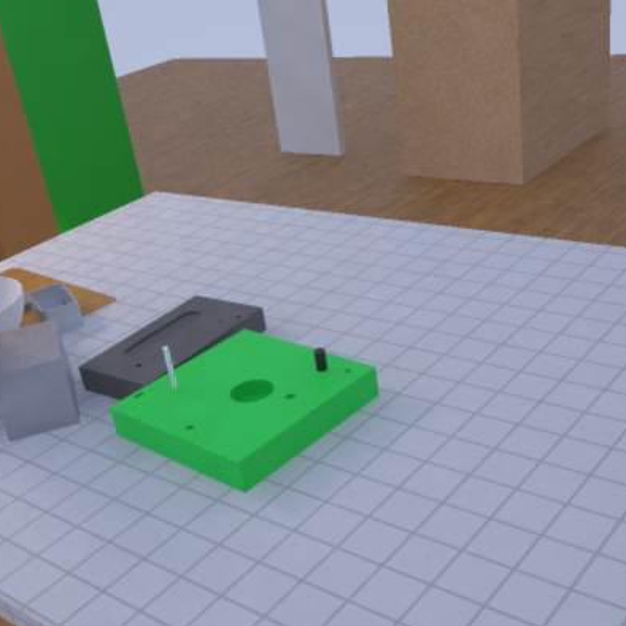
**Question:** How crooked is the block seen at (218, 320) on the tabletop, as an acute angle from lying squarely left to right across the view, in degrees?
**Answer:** 54

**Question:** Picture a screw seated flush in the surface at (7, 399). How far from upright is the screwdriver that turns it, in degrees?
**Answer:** 90

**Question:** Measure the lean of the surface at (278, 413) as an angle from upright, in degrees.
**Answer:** 90

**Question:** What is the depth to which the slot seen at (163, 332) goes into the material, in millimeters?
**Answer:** 4

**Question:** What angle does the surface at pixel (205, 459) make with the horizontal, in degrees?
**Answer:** 90

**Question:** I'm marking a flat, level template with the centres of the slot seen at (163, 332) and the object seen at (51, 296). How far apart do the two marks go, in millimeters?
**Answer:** 217

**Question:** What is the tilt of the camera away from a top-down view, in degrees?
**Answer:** 65

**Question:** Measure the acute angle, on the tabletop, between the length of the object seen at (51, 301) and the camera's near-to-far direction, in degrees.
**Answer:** 24

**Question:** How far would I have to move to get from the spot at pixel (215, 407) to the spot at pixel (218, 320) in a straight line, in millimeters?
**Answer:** 206

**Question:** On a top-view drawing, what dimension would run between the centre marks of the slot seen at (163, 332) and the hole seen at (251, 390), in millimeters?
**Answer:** 202

